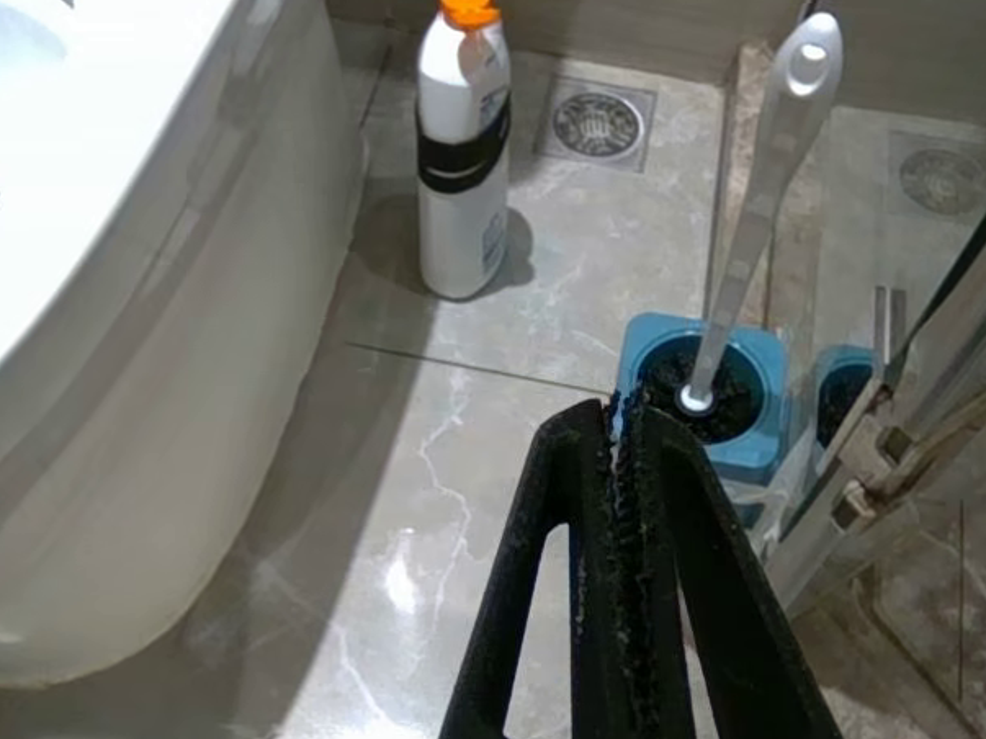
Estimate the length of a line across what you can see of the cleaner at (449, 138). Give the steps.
Actual span ≈ 6.2 cm
Edges: (417, 138), (507, 138)
Span in the image = 507 - 417 = 90 px
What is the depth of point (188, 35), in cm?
43.2
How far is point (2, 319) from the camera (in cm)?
36.8
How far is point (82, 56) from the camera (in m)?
0.426
